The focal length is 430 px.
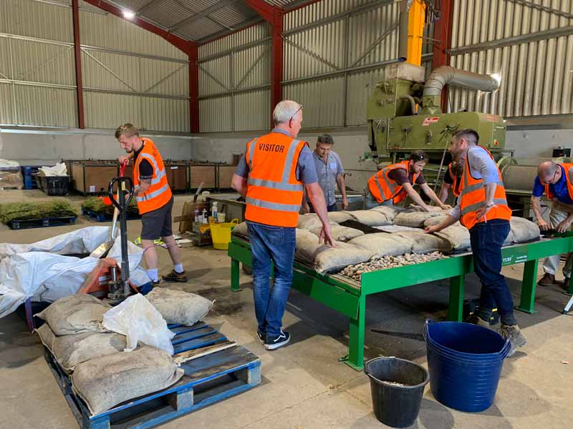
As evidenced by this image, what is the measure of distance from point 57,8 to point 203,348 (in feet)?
55.3

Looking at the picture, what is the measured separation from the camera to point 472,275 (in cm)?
566

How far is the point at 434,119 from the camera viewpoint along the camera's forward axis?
7234 mm

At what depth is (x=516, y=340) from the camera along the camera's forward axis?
3412mm

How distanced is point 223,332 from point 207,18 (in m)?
15.0

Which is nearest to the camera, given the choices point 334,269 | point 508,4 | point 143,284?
point 334,269

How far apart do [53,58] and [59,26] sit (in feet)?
3.83

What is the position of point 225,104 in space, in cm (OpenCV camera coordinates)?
(-244, -439, 1730)

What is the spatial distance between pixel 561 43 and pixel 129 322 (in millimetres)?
8553

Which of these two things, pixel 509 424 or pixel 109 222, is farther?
pixel 109 222

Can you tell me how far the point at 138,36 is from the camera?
17281 mm

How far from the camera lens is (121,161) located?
4.86 meters

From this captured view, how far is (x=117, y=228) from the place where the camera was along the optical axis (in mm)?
4402

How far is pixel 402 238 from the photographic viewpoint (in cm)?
371

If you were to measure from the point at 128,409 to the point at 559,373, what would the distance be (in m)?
2.97

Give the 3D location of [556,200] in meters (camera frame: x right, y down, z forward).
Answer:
(3.05, -0.16, 4.89)

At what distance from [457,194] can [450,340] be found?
2218mm

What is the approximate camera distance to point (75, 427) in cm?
244

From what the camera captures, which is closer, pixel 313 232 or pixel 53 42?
pixel 313 232

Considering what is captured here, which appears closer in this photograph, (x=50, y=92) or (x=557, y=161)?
(x=557, y=161)

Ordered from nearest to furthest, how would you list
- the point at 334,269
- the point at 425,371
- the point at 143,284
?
1. the point at 425,371
2. the point at 334,269
3. the point at 143,284

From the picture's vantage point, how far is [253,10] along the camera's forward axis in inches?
546

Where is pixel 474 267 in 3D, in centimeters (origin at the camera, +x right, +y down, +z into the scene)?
(154, 43, 355)
